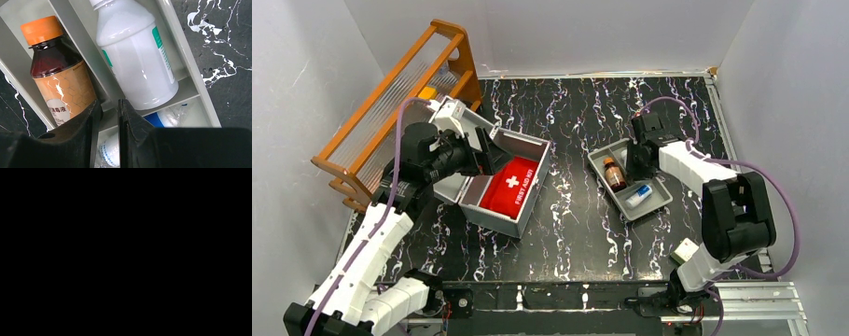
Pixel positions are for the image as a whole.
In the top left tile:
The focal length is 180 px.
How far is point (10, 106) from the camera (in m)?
0.210
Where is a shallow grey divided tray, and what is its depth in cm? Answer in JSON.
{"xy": [173, 30], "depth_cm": 12.4}
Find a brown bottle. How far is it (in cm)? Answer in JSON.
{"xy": [59, 85], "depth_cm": 13.8}
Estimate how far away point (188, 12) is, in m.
0.146
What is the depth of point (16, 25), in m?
0.167
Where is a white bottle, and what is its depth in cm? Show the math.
Location: (132, 48)
Edge pixels: (103, 52), (155, 24)
Size in pixels = sqrt((155 - 103)^2 + (52 - 24)^2) = 59 px
Actual size: about 4.1 cm
Depth = focal length * actual size / size in pixels = 180 * 4.1 / 59 = 12.5 cm
